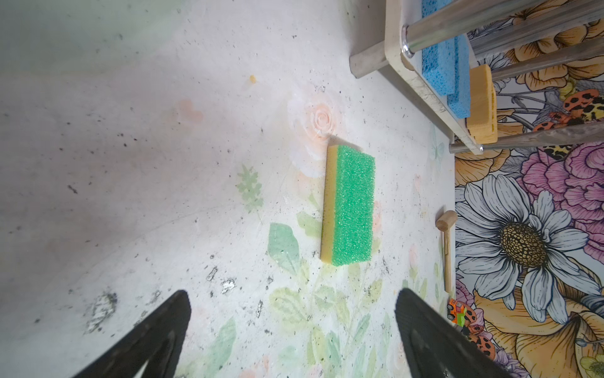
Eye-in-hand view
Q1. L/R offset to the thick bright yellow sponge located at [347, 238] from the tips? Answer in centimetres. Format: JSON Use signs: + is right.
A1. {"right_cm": 5.6}

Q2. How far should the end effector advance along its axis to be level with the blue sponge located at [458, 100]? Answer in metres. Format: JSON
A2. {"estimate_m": 0.268}

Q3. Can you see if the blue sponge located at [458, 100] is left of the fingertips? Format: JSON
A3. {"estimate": false}

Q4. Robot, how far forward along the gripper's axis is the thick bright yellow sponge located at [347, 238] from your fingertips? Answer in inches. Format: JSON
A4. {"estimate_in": 4.3}

